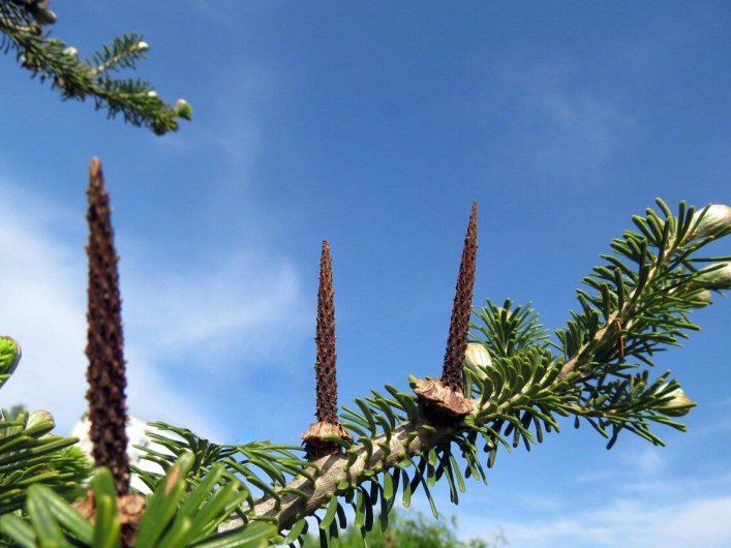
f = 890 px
distance from camera to the brown cone at (104,341)?
Approximately 13.8 cm
distance from camera to pixel (522,387)?
Approximately 22.1 cm
distance from camera to the upright cone at (458,337)?
Approximately 20.4 cm
distance from camera to pixel (114,356)?
Approximately 13.8 cm
distance from camera to pixel (403,443)?
Approximately 20.7 cm
